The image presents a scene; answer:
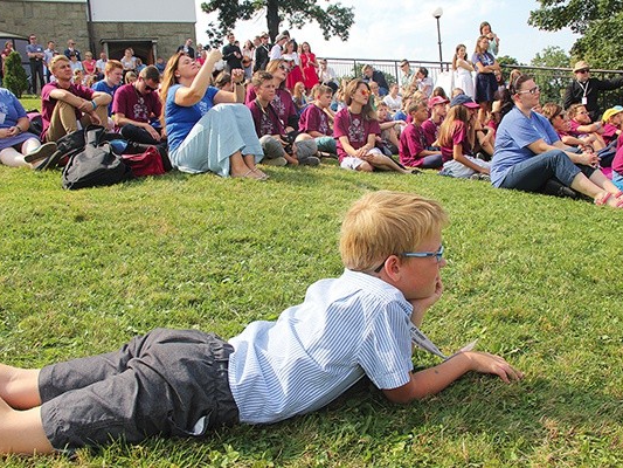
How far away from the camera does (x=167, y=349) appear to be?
246 centimetres

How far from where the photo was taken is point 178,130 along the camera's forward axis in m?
7.29

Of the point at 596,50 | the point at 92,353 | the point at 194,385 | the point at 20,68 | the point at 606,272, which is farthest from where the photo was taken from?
the point at 596,50

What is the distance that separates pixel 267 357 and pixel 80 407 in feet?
2.34

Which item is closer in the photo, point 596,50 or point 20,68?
point 20,68

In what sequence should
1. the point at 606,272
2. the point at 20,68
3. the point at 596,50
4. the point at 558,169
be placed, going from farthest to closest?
the point at 596,50
the point at 20,68
the point at 558,169
the point at 606,272

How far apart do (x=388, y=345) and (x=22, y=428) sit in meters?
1.38

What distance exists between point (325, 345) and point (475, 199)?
4618 mm

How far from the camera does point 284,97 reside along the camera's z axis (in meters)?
10.00

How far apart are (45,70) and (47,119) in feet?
48.2

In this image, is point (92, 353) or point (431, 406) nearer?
point (431, 406)

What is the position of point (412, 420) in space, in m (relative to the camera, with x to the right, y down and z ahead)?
(0.42, 0.77, 2.56)

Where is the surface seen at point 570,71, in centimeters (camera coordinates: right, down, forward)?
(765, -477, 1820)

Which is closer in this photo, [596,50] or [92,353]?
[92,353]

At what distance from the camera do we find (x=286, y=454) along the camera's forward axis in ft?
7.81

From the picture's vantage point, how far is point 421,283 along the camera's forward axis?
2.49 meters

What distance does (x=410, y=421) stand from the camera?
8.37 feet

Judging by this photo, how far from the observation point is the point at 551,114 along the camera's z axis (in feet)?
33.7

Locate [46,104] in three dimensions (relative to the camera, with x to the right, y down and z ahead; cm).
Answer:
(-338, -164, 793)

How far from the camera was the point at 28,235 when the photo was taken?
15.8ft

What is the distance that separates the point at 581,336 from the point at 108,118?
24.8ft

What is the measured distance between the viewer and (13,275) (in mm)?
4118

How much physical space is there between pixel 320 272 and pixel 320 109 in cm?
725
